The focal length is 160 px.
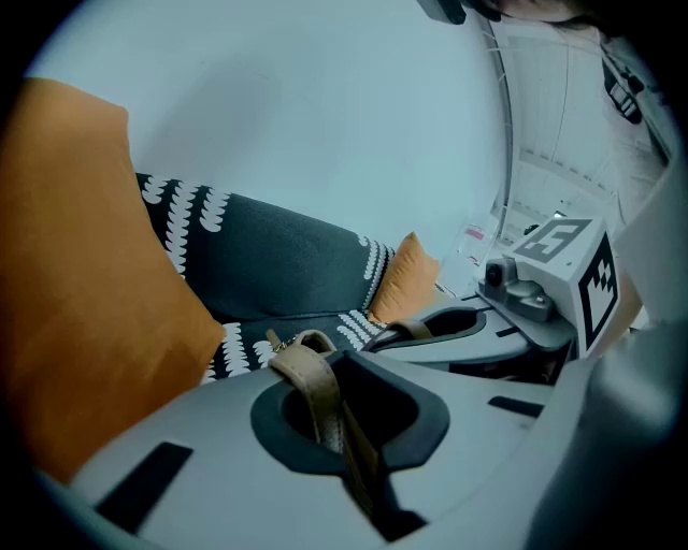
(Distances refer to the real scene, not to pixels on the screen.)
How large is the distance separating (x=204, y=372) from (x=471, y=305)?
443 millimetres

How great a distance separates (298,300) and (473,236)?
1775mm

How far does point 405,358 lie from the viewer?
9.0 centimetres

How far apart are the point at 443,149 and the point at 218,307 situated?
132.7 cm

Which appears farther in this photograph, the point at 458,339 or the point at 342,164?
the point at 342,164

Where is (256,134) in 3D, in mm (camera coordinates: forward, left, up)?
(310, 221, 357)

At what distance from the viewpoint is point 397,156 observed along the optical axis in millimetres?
610

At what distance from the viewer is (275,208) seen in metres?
0.407

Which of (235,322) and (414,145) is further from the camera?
(414,145)

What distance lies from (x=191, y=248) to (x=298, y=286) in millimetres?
307

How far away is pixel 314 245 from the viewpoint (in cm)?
49.6

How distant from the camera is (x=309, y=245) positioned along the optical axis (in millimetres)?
484

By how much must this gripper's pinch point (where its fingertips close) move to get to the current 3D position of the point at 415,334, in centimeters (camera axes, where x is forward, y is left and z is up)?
(-0.1, -4.5, 0.9)

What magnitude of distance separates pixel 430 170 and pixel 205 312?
1.164 metres

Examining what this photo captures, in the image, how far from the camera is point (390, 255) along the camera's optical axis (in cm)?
79.5

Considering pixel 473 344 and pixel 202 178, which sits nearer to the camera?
pixel 473 344

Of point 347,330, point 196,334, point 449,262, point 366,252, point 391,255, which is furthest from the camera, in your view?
point 449,262

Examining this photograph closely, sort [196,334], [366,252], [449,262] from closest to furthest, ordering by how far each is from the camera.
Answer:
[196,334], [366,252], [449,262]

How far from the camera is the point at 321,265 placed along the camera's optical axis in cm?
53.8

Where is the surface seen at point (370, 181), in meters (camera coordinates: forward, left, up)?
(0.599, -0.110, 0.376)

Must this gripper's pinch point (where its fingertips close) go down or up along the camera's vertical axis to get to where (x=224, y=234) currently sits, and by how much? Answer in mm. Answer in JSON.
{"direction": "up", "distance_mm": 144}

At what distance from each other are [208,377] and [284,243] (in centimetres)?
36.7

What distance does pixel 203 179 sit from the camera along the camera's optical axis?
28.8 cm

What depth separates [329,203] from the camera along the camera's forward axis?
0.545 meters

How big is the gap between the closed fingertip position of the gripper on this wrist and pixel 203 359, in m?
0.328

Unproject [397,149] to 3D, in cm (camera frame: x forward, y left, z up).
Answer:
(59.3, -23.7, 54.7)

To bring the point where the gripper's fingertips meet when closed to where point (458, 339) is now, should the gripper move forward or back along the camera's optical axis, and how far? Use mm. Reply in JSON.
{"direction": "back", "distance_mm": 26}
